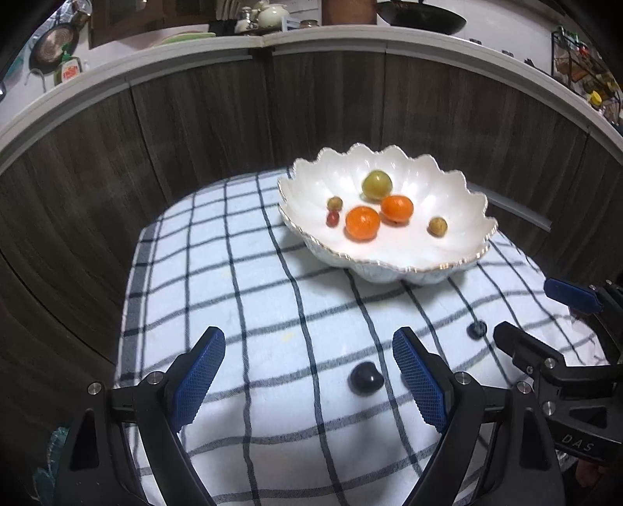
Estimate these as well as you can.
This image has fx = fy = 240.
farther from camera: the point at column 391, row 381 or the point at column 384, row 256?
The point at column 384, row 256
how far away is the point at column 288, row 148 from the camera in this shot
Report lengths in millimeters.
752 millimeters
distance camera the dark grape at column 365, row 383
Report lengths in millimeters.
166 millimeters
